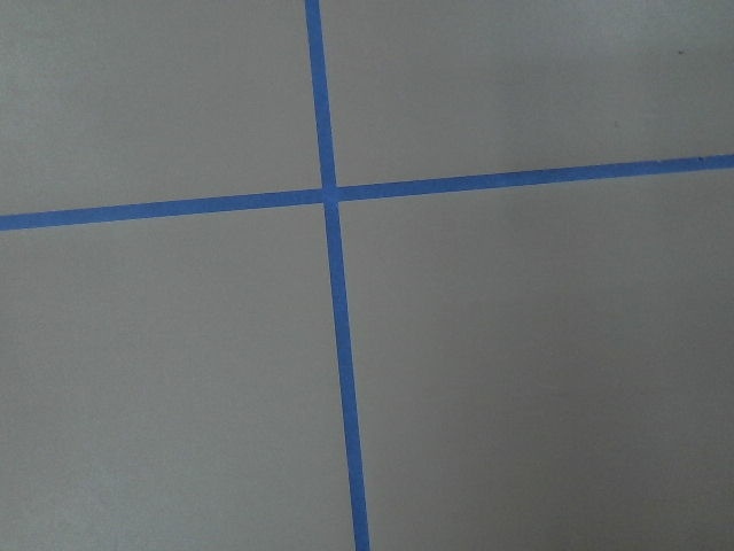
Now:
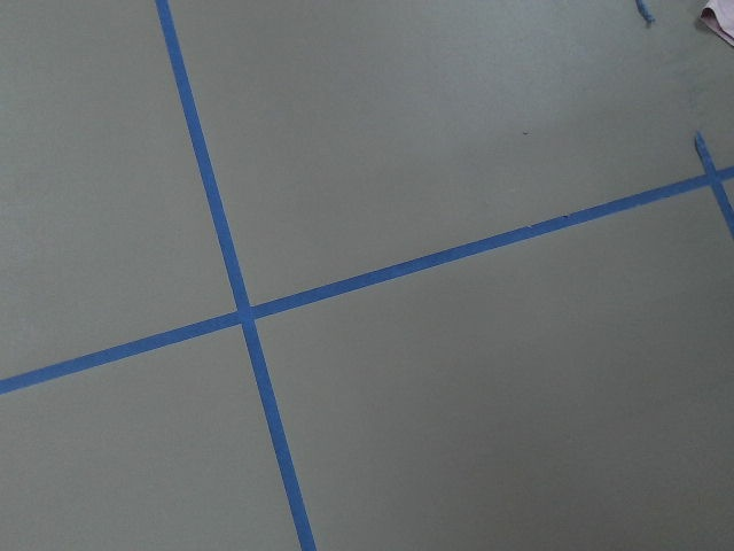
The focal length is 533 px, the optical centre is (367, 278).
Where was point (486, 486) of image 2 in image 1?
[544, 422]
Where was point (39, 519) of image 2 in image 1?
[85, 361]
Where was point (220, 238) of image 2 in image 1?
[317, 103]
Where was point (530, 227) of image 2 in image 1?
[658, 162]
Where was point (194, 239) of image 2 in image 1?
[288, 98]
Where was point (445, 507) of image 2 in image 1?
[498, 435]
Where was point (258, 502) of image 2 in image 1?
[310, 390]
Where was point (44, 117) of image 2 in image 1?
out of view
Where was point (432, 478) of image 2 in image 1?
[492, 403]
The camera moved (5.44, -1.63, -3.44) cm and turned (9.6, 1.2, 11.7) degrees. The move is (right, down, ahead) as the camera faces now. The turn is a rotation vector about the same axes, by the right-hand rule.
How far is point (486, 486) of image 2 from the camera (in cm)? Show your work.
Match in image 1: (544, 422)
Lens distortion: small
With the camera's turn undone = (544, 422) rotated by (-9.6, -1.2, -11.7) degrees = (577, 480)
Parallax in x = 577 − 486 = 91 px
Pixels from centre = 577 − 367 = 210 px
Depth = (focal length × move right − pixels from centre × move ahead) / parallax = (533 × 5.44 − 210 × (-3.44)) / 91 = (2899.52 − (-722.4)) / 91 = 3621.92 / 91 = 39.8 cm
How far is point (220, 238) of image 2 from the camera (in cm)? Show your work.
Match in image 1: (317, 103)
Lens distortion: small
With the camera's turn undone = (317, 103) rotated by (-9.6, -1.2, -11.7) degrees = (283, 211)
Parallax in x = 283 − 220 = 63 px
Pixels from centre = 283 − 367 = -84 px
Depth = (focal length × move right − pixels from centre × move ahead) / parallax = (533 × 5.44 − (-84) × (-3.44)) / 63 = (2899.52 − 288.96) / 63 = 2610.56 / 63 = 41.4 cm
